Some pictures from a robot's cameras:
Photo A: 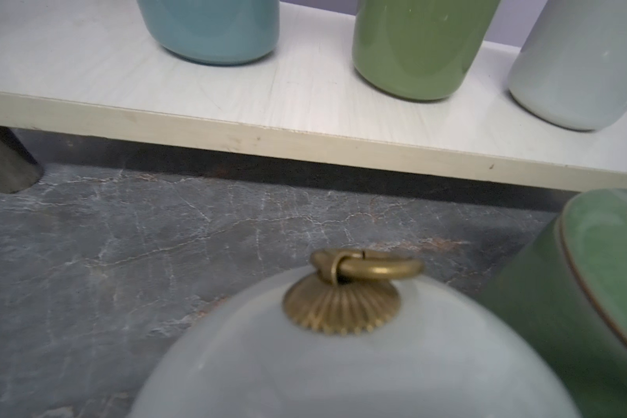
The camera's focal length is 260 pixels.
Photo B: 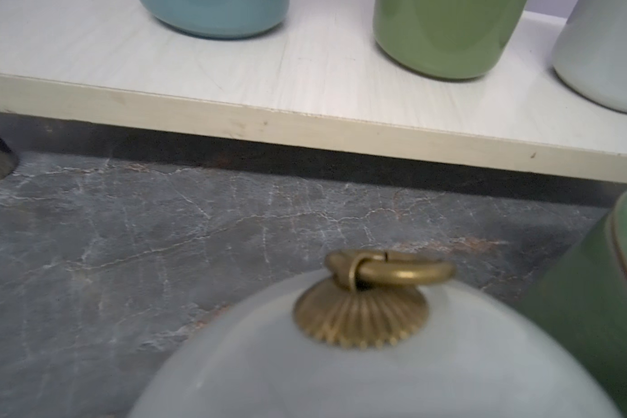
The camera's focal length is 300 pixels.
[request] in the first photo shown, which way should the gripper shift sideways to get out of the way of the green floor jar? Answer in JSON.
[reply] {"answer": "left"}
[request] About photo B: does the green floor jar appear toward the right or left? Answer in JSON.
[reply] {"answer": "right"}
